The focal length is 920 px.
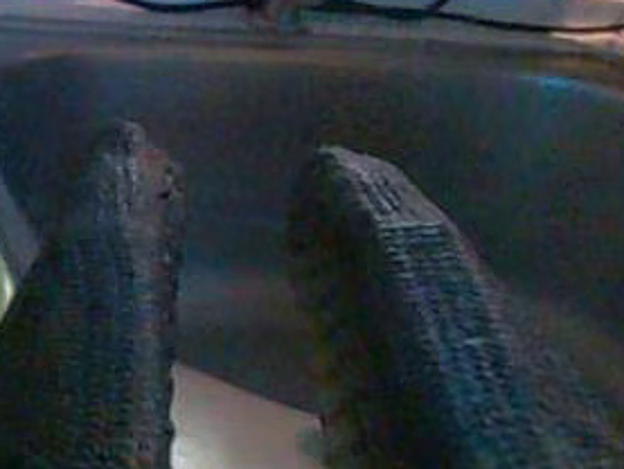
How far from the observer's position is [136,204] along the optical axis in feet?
0.275

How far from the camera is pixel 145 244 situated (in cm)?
7.8

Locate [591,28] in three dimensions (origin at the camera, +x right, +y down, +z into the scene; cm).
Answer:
(23.6, -17.7, 80.4)

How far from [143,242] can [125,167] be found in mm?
15

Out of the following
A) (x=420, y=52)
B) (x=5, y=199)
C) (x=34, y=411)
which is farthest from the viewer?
(x=420, y=52)

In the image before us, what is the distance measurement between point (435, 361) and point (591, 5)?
0.792 m

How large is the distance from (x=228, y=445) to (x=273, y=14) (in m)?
0.442

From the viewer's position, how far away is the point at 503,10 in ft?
2.488

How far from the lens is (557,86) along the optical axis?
2.161 feet

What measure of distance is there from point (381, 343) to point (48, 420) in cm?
2.6

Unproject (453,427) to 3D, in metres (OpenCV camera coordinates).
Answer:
(0.009, 0.013, 0.065)

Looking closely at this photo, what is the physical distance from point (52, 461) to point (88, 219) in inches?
1.05

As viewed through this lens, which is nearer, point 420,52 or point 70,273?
point 70,273

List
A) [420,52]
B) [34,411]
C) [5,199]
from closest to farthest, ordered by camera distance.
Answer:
[34,411] < [5,199] < [420,52]

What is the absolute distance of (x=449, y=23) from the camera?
2.373 ft

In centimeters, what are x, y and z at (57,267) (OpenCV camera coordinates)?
(-2.1, 0.3, 7.5)

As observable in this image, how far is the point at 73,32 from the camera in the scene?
51.0cm

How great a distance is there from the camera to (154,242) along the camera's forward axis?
3.13 inches

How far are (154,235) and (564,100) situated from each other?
617mm

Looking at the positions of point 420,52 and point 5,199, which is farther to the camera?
point 420,52

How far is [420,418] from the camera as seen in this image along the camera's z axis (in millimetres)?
67

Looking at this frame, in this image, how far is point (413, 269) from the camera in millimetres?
77
